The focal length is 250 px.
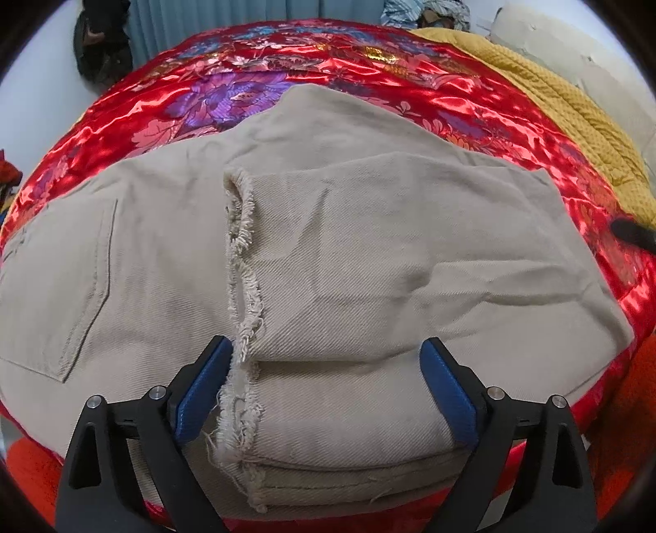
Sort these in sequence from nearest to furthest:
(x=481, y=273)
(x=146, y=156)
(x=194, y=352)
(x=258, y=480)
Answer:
(x=258, y=480), (x=194, y=352), (x=481, y=273), (x=146, y=156)

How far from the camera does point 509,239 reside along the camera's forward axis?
0.131 meters

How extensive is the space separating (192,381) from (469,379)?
92mm

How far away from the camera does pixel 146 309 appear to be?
0.094 m

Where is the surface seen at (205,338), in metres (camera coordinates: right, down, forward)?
(-0.052, 0.028, 0.098)

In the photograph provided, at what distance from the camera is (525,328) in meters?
0.102

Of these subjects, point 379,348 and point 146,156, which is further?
point 146,156

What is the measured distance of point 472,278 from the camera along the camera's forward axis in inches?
4.45

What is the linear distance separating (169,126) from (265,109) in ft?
0.356

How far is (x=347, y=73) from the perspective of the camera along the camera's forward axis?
0.281m

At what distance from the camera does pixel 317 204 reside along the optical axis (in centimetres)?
11.3

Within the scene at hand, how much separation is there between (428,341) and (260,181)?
0.104 m

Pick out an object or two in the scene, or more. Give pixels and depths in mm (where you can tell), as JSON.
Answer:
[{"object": "yellow blanket", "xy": [573, 123]}, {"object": "frayed hems", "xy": [242, 287], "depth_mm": 95}, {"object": "beige pants", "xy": [328, 263], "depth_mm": 106}, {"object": "back pocket", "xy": [62, 287]}, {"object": "red flowered bedspread", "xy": [254, 82], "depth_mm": 249}]

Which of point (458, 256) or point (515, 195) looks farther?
point (515, 195)

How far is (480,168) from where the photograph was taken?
15.7cm

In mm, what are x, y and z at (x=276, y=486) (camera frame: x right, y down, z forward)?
(-19, 82, 69)

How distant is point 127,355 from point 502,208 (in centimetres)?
24.2

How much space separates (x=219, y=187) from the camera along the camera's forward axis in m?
0.127
